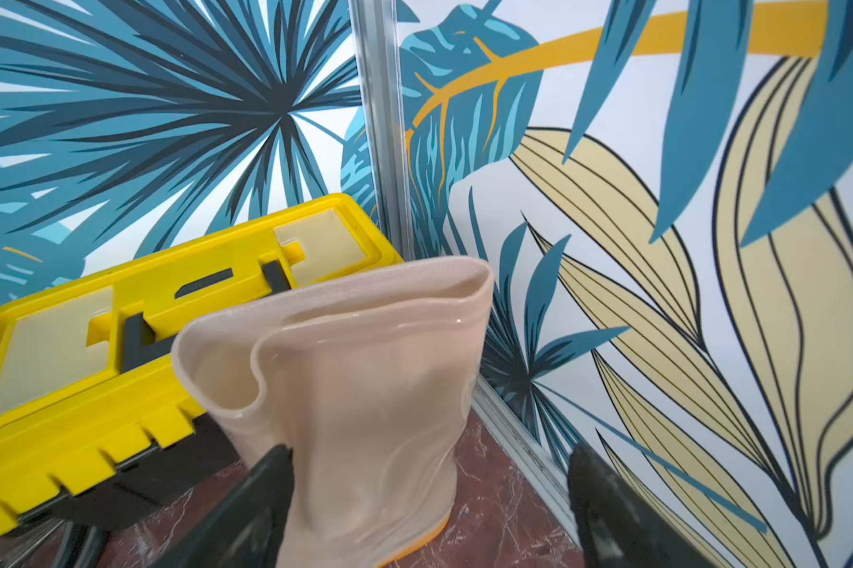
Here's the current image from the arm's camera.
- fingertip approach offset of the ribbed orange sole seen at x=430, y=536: 0.11 metres
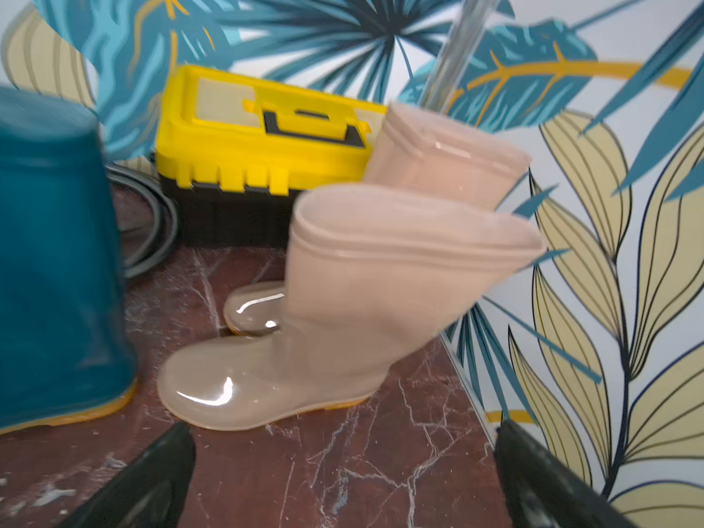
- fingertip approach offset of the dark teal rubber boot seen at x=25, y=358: 0.11 metres
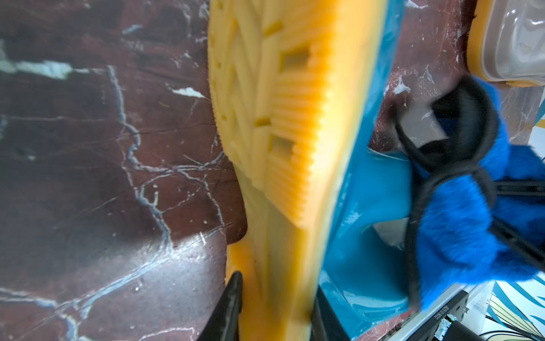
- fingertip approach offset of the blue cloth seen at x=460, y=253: 0.03 metres
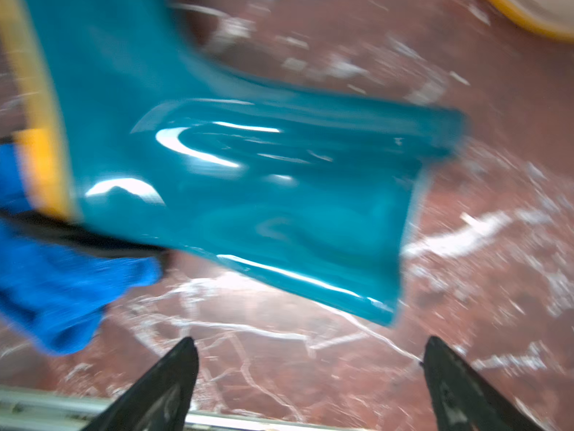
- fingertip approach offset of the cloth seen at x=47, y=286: 0.08 metres
